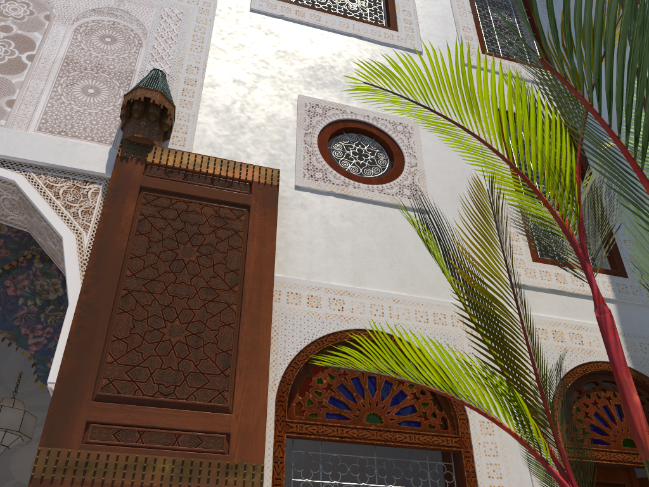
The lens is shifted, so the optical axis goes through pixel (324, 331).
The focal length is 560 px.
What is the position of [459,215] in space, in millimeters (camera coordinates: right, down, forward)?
(565, -486, 2329)

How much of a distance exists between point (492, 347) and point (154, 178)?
134 centimetres

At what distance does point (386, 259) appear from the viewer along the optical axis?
82.8 inches

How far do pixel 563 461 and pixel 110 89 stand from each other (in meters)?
2.07

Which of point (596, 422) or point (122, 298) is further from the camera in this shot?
point (596, 422)

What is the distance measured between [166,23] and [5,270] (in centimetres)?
131

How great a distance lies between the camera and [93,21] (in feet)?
7.67

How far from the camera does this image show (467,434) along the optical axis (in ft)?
5.95

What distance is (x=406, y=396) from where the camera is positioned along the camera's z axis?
1.86m

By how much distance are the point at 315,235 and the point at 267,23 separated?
4.21 feet

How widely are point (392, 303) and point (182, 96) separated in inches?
47.6

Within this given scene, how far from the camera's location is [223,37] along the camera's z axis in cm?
252

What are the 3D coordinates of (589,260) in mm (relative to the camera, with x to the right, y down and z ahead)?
(677, -180, 1420)

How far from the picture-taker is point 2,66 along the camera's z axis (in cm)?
208

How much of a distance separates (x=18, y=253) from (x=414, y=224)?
1.47 metres

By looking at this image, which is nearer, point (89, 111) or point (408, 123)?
point (89, 111)

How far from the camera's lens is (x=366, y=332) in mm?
1907

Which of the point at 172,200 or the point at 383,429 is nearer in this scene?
the point at 383,429

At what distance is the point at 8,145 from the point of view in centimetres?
189

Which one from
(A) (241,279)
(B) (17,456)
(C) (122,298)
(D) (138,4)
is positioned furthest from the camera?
(B) (17,456)

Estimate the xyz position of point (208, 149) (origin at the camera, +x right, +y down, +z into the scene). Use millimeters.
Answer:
(-450, -701, 2149)

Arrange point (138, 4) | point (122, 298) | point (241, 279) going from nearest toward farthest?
point (122, 298) < point (241, 279) < point (138, 4)

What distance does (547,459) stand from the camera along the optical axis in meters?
1.08
